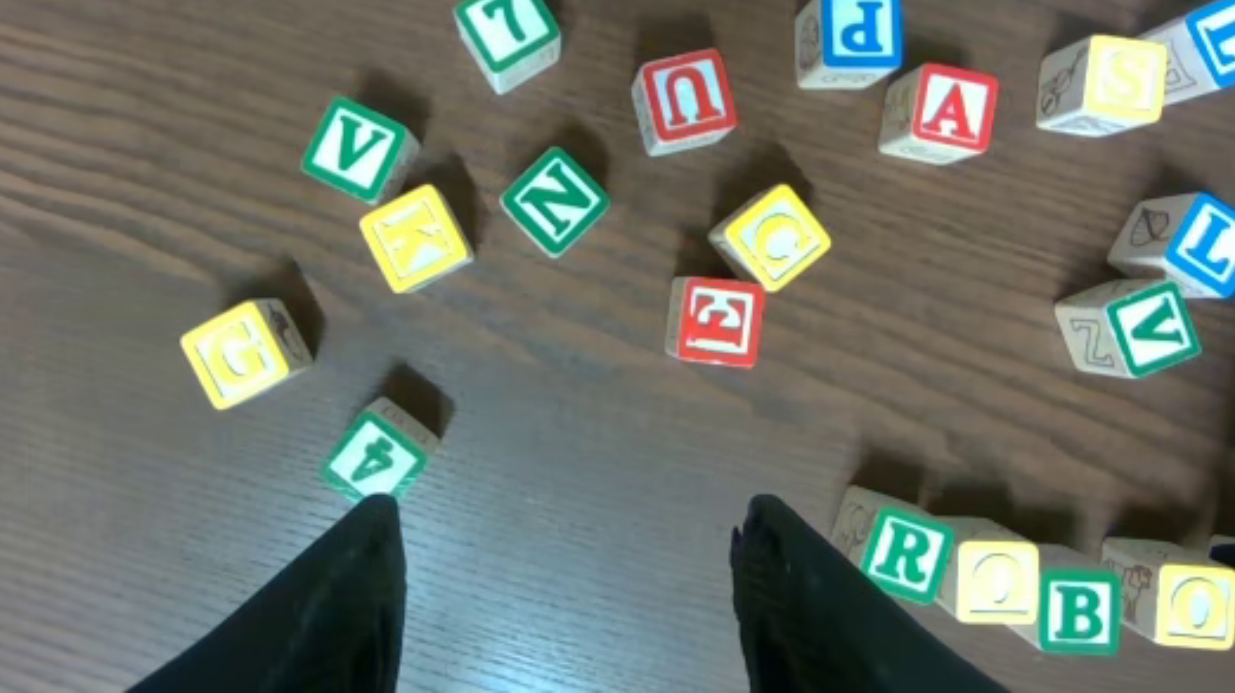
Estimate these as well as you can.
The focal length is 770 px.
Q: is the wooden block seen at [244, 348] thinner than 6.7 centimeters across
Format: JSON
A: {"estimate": true}
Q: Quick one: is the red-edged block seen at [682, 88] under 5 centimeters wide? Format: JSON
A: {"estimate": true}
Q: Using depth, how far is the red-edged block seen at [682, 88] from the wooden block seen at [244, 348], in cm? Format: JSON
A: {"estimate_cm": 18.3}
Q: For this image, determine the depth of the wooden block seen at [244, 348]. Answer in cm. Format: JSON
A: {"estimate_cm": 27.2}
